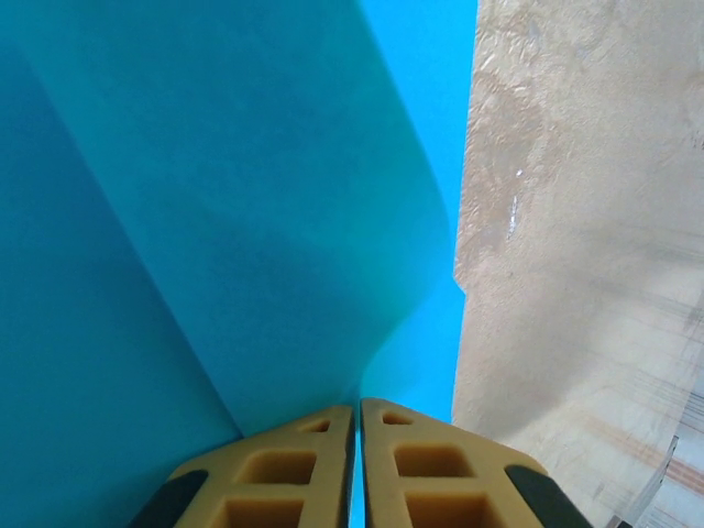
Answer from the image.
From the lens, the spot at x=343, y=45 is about 6 cm away.
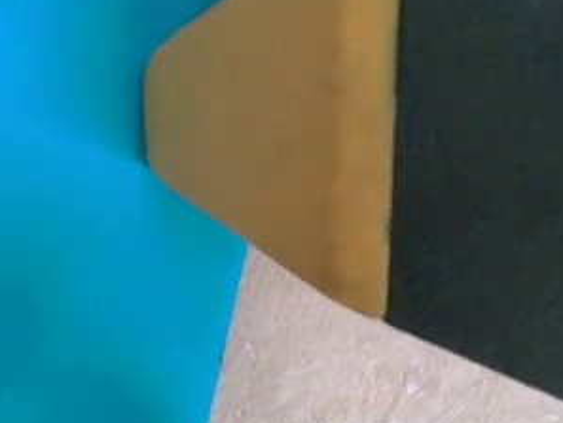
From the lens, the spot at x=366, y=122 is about 6 cm away.
